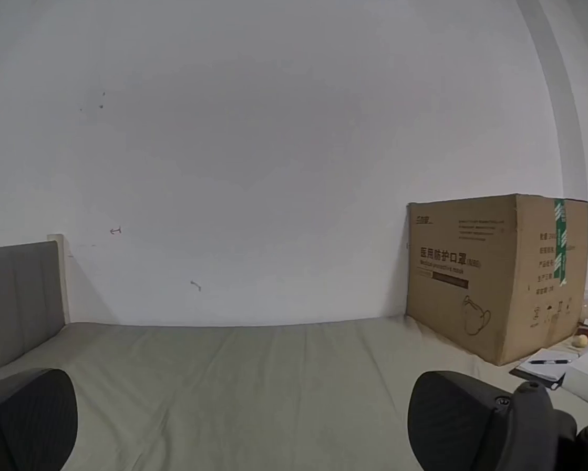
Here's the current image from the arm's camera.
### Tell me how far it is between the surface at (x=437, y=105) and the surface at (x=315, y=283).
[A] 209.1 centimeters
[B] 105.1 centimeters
[B]

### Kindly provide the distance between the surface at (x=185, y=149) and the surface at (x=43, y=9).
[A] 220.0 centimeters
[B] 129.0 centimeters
[B]

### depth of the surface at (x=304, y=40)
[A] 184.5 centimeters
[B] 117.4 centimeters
[B]

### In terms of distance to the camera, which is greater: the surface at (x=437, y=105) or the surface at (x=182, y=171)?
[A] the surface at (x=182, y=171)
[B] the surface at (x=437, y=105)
[B]

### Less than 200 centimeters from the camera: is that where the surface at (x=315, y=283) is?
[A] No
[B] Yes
[B]

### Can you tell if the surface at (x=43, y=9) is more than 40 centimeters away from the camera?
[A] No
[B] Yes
[B]

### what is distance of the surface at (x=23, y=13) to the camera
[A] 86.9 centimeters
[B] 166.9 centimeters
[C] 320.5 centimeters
[A]

